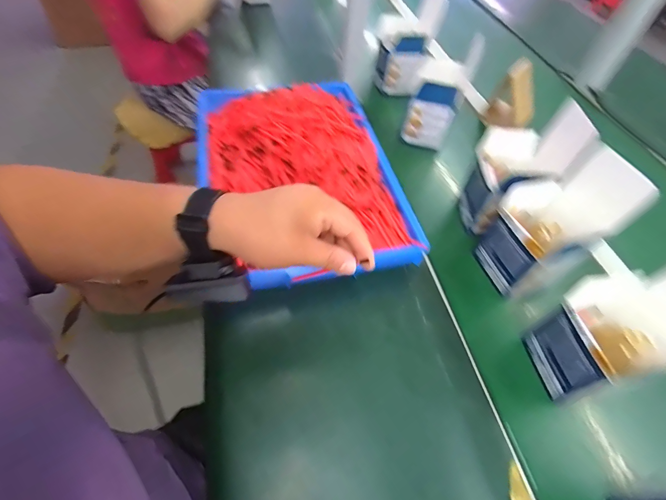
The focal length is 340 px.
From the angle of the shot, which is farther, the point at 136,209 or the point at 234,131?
the point at 234,131

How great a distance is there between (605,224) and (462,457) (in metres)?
0.294

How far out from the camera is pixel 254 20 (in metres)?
0.952

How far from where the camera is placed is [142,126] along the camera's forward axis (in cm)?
118.3

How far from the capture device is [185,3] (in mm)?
824

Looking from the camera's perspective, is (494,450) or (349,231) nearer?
(349,231)

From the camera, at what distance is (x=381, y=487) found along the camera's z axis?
1.143ft

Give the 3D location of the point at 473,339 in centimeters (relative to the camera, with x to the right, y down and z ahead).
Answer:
(20.8, 13.3, 50.4)

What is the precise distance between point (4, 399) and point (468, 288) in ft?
1.777

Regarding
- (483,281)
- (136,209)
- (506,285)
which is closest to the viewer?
(136,209)

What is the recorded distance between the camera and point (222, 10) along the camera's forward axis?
989 millimetres

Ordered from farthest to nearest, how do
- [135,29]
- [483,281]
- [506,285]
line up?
[135,29] > [483,281] > [506,285]

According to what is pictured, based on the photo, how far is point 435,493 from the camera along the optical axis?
1.098ft

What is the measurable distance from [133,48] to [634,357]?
5.678 ft

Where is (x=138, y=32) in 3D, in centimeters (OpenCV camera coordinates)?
(-71.7, -80.1, 125.4)

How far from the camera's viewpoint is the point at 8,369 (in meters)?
0.197

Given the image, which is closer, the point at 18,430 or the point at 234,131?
the point at 18,430

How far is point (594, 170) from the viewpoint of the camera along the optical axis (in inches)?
15.39

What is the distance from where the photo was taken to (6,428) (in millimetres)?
181

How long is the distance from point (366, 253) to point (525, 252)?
0.223 meters

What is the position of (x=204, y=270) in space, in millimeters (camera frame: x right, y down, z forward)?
(-109, 18, 289)

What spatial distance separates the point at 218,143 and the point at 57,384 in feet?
1.400

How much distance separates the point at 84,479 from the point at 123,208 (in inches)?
7.93
